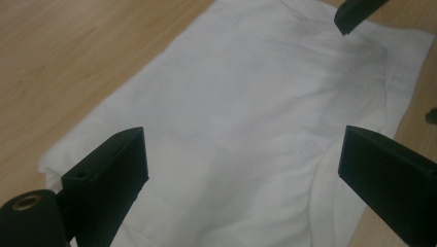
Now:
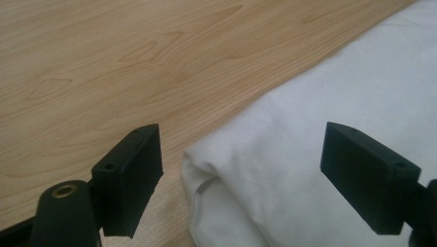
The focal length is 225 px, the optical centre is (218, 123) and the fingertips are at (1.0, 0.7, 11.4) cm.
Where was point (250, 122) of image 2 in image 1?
[87, 128]
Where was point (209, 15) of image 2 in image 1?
[67, 44]
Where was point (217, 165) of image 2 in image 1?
[55, 169]
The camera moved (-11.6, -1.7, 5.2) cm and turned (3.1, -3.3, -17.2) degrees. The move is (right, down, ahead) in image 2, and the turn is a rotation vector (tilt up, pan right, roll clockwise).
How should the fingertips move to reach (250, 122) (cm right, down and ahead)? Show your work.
Match in image 1: (87, 128)
Lens distortion: small
With the camera's turn undone = (87, 128) rotated by (-3.1, 3.3, 17.2) degrees = (106, 104)
Shift in x = 106 − 250 = -144 px
Pixels from centre = 106 − 218 = -112 px
Depth = (focal length × move right − pixels from centre × move ahead) ÷ shift = (225 × (-11.6) − (-112) × 5.2) ÷ (-144) = (-2610 − (-582.4)) ÷ (-144) = -2027.6 ÷ (-144) = 14.1 cm
Right of the camera = (x − centre x) × depth ÷ focal length = (250 − 218) × 14.1 ÷ 225 = 2.0 cm
Down from the camera = (y − centre y) × depth ÷ focal length = (122 − 123) × 14.1 ÷ 225 = -0.1 cm
Offset = (right, down, depth) − fingertips = (2.0, -0.1, 14.1) − (1.0, 0.7, 11.4) = (1.0, -0.8, 2.7) cm
Between the fingers? no
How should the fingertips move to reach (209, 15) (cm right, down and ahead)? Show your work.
Match in image 1: (67, 44)
Lens distortion: small
With the camera's turn undone = (67, 44) rotated by (-3.1, 3.3, 17.2) degrees = (114, 23)
Shift in x = 114 − 209 = -95 px
Pixels from centre = 114 − 218 = -104 px
Depth = (focal length × move right − pixels from centre × move ahead) ÷ shift = (225 × (-11.6) − (-104) × 5.2) ÷ (-95) = (-2610 − (-540.8)) ÷ (-95) = -2069.2 ÷ (-95) = 21.8 cm
Right of the camera = (x − centre x) × depth ÷ focal length = (209 − 218) × 21.8 ÷ 225 = -0.9 cm
Down from the camera = (y − centre y) × depth ÷ focal length = (15 − 123) × 21.8 ÷ 225 = -10.5 cm
Offset = (right, down, depth) − fingertips = (-0.9, -10.5, 21.8) − (1.0, 0.7, 11.4) = (-1.9, -11.2, 10.4) cm
Between the fingers? no
